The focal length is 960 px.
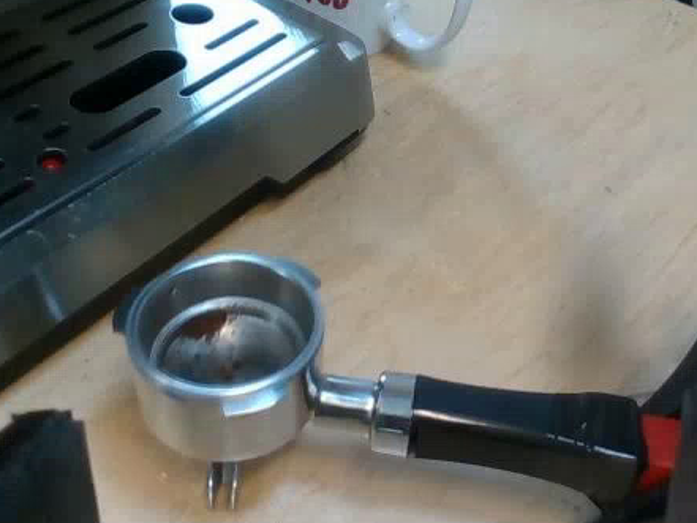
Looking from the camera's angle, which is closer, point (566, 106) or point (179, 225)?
point (179, 225)

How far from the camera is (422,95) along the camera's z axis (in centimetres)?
50.6

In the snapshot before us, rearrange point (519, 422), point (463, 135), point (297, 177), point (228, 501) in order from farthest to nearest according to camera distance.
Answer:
1. point (463, 135)
2. point (297, 177)
3. point (228, 501)
4. point (519, 422)

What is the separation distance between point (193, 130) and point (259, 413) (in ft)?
0.45

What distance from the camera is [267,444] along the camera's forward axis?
28.3 centimetres

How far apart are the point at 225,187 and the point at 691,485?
288mm

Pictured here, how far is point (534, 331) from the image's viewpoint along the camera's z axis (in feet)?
1.28

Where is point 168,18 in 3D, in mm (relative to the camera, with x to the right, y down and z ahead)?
(-79, -107, 422)

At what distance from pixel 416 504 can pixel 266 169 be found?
6.04 inches

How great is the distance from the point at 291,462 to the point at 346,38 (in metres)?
0.20

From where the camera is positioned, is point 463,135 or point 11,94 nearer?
point 11,94

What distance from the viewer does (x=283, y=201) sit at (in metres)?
0.43

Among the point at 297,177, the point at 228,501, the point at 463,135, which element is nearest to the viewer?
the point at 228,501

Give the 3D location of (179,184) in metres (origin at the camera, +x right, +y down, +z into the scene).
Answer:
(-0.063, -0.029, 0.360)

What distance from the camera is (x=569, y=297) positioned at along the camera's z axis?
407 mm

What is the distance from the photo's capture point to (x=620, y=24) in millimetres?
587

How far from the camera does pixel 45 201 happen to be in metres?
0.33

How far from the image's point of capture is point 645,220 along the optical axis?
450 mm

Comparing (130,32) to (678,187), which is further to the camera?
(678,187)

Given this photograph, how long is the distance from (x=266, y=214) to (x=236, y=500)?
0.478 ft

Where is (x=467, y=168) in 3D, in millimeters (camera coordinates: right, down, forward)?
(58, -45, 465)

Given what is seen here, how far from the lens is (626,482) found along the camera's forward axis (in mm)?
289
